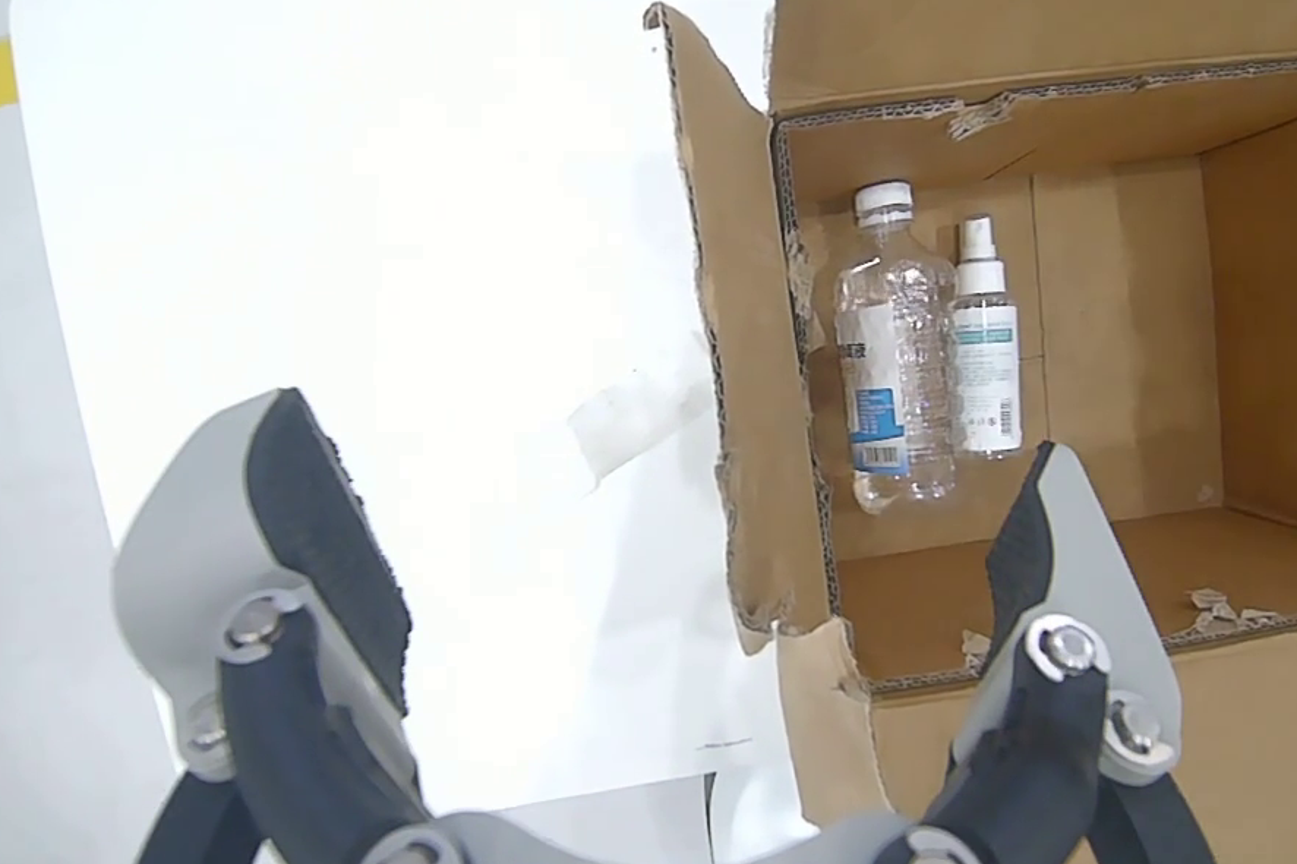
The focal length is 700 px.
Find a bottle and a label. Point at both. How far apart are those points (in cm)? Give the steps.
Bottle: pixel (889, 298), depth ≈ 37.4 cm
Label: pixel (870, 362), depth ≈ 37.8 cm
Gap across the image ≈ 3.5 cm
Depth gap = 37.8 - 37.4 = 0.4 cm
Straight-line distance = √(gap across the image² + depth gap²) = √(3.5² + 0.4²) = 3.5 cm
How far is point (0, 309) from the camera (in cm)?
101.0
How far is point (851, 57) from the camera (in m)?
0.245
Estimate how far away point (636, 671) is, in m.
0.446
